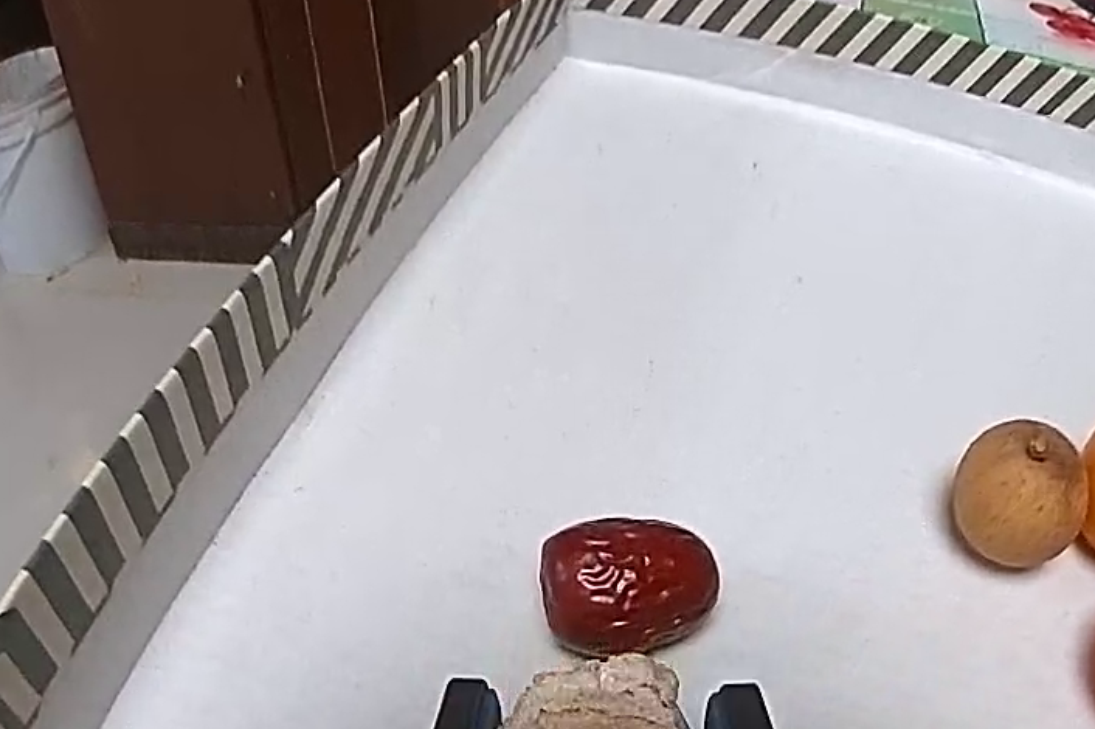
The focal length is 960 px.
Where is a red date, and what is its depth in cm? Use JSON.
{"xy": [627, 585], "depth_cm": 14.3}
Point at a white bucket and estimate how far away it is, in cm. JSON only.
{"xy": [22, 158], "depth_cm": 140.9}
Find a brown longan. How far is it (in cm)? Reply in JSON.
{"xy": [1018, 495], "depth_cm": 15.4}
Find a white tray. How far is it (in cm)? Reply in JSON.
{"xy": [766, 221], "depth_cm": 24.1}
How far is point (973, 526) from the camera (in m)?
0.160
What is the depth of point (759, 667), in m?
0.154
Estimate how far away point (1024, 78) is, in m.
0.263
